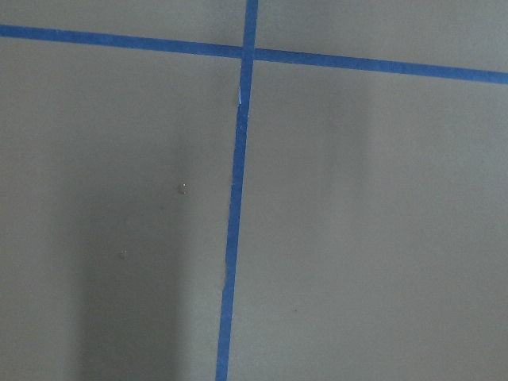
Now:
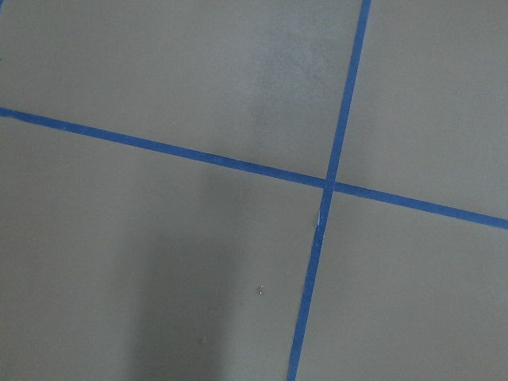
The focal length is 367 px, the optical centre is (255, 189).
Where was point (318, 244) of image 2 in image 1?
[243, 127]
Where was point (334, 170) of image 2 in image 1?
[252, 34]
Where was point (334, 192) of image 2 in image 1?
[254, 61]
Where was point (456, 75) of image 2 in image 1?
out of view
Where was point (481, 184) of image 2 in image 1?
[428, 29]
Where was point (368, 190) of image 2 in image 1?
[295, 53]
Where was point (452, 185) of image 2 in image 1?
[395, 34]
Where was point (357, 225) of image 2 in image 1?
[286, 97]
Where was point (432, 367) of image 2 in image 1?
[386, 245]
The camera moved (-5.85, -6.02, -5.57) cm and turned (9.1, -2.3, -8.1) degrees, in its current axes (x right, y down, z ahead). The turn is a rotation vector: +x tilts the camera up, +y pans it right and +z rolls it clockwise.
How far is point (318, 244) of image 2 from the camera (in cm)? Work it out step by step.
Match in image 1: (243, 127)
Lens distortion: small
Without the rotation = (243, 127) rotated by (-9.1, 2.3, 8.1) degrees = (262, 186)
Parallax in y = 186 − 244 = -58 px
Pixels from centre = 186 − 189 = -3 px
Depth = (focal length × move down − pixels from centre × move ahead) / parallax = (367 × (-6.02) − (-3) × (-5.57)) / (-58) = (-2209.34 − 16.71) / (-58) = -2226.05 / (-58) = 38.4 cm
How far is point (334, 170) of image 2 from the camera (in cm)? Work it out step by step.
Match in image 1: (252, 34)
Lens distortion: small
Without the rotation = (252, 34) rotated by (-9.1, 2.3, 8.1) degrees = (283, 101)
Parallax in y = 101 − 170 = -69 px
Pixels from centre = 101 − 189 = -88 px
Depth = (focal length × move down − pixels from centre × move ahead) / parallax = (367 × (-6.02) − (-88) × (-5.57)) / (-69) = (-2209.34 − 490.16) / (-69) = -2699.5 / (-69) = 39.1 cm
